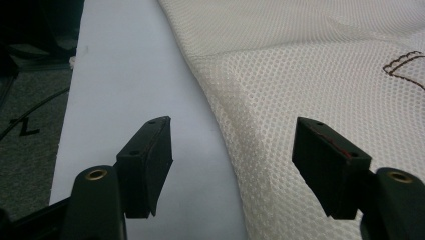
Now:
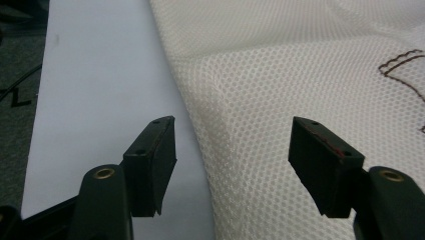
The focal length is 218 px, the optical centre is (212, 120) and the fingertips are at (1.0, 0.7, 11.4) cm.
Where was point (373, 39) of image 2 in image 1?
[374, 43]
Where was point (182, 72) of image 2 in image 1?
[205, 68]
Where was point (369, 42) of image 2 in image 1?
[371, 45]
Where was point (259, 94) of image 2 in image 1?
[275, 87]
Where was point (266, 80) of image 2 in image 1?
[281, 75]
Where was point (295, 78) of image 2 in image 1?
[307, 74]
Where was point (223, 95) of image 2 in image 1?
[243, 87]
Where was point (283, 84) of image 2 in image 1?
[296, 79]
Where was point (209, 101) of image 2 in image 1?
[232, 91]
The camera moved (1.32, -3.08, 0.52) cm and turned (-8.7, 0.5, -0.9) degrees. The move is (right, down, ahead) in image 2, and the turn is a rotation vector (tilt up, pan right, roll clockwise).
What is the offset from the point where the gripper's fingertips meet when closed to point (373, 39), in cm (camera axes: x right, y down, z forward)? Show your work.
Same point in image 1: (374, 43)
Lens distortion: small
Corrected for the turn = (374, 43) rotated by (8.7, -0.5, 0.9) degrees = (383, 7)
Parallax in y = 7 - 39 = -32 px
Pixels from centre = 7 - 120 = -113 px
Depth = (focal length × move down - pixels from centre × move ahead) / parallax = (218 × (-3.08) - (-113) × 0.52) / (-32) = (-671.44 - (-58.76)) / (-32) = -612.68 / (-32) = 19.1 cm
Right of the camera = (x - centre x) × depth / focal length = (373 - 212) × 19.1 / 218 = 14.1 cm
Down from the camera = (y - centre y) × depth / focal length = (39 - 120) × 19.1 / 218 = -7.1 cm
From the fingertips = (right, down, depth) - fingertips = (14.1, -7.1, 19.1) - (1.0, 0.7, 11.4) = (13.1, -7.8, 7.7) cm
Is that point where the fingertips would close? no
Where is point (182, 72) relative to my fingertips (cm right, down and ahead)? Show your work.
Same point in image 1: (205, 68)
Lens distortion: small
Corrected for the turn = (205, 68) rotated by (8.7, -0.5, 0.9) degrees = (204, 31)
Parallax in y = 31 - 72 = -41 px
Pixels from centre = 31 - 120 = -89 px
Depth = (focal length × move down - pixels from centre × move ahead) / parallax = (218 × (-3.08) - (-89) × 0.52) / (-41) = (-671.44 - (-46.28)) / (-41) = -625.16 / (-41) = 15.2 cm
Right of the camera = (x - centre x) × depth / focal length = (182 - 212) × 15.2 / 218 = -2.1 cm
Down from the camera = (y - centre y) × depth / focal length = (72 - 120) × 15.2 / 218 = -3.3 cm
From the fingertips = (right, down, depth) - fingertips = (-2.1, -3.3, 15.2) - (1.0, 0.7, 11.4) = (-3.1, -4.0, 3.8) cm
Is that point where the fingertips would close? no
